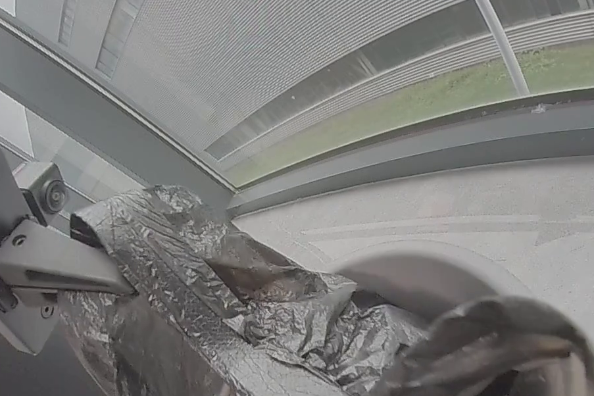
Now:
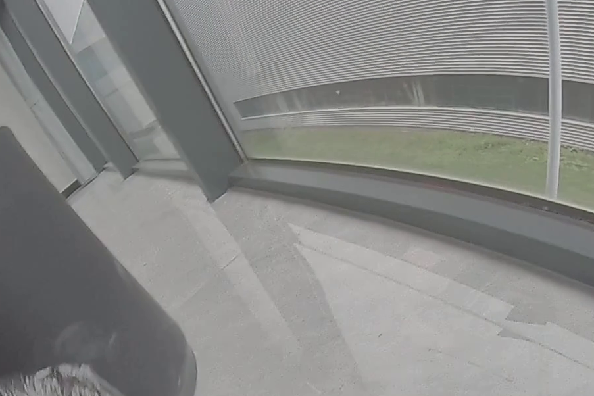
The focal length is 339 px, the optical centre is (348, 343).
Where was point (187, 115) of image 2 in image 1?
[172, 174]
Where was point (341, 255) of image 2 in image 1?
[341, 227]
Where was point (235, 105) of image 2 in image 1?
[207, 151]
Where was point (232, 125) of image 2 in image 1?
[212, 167]
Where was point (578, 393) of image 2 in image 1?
[563, 245]
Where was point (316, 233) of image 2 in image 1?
[316, 219]
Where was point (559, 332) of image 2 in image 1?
[532, 206]
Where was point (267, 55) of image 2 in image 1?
[214, 97]
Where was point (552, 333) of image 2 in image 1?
[527, 209]
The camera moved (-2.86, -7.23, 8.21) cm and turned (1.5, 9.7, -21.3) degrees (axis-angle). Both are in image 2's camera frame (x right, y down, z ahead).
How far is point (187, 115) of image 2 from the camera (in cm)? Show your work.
In image 1: (172, 174)
Lens distortion: too large to triangulate
Estimated depth ≈ 73.0 cm
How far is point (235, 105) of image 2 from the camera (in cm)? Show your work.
In image 1: (207, 151)
Lens distortion: too large to triangulate
Estimated depth ≈ 75.5 cm
